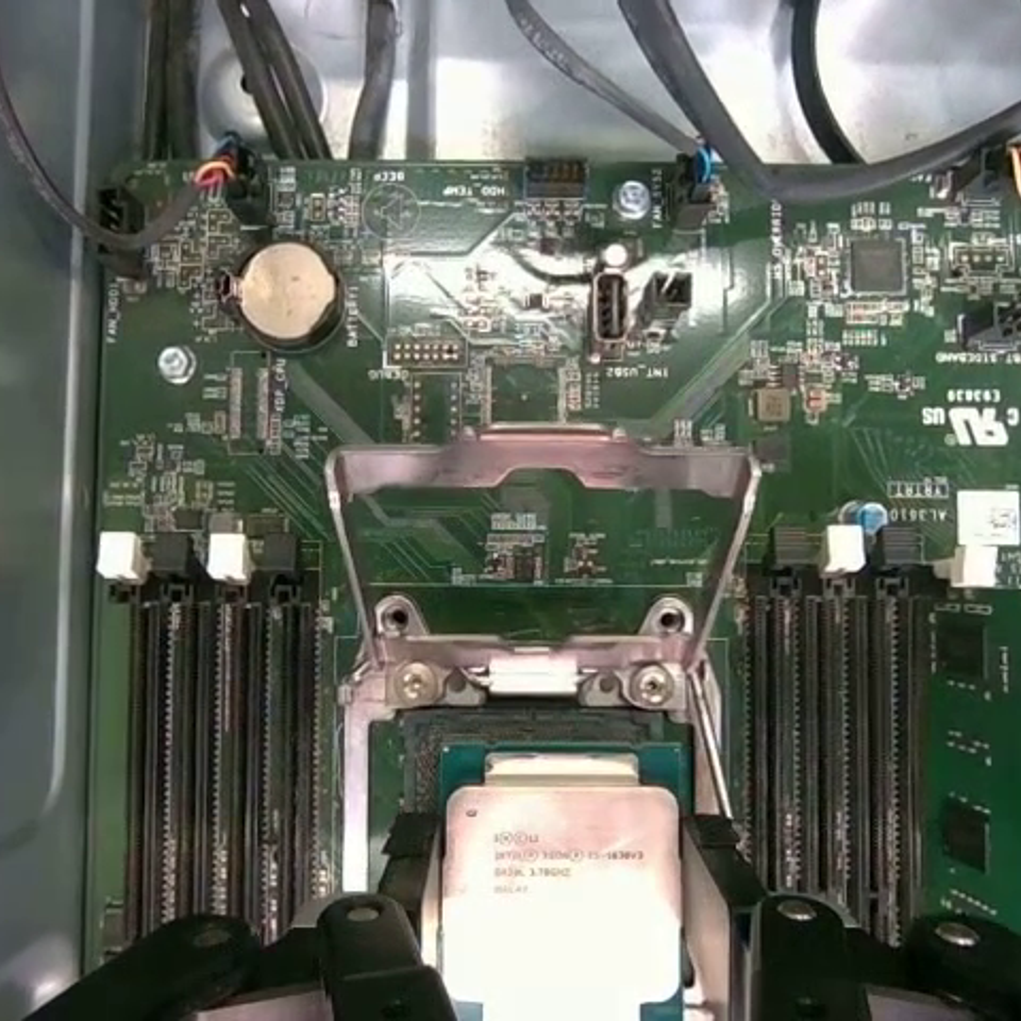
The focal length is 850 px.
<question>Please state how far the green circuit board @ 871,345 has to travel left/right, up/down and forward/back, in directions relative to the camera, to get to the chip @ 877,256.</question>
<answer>right: 0.1 in / up: 0.7 in / forward: 0.0 in</answer>
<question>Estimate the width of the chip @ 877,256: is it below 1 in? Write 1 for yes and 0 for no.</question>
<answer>1</answer>
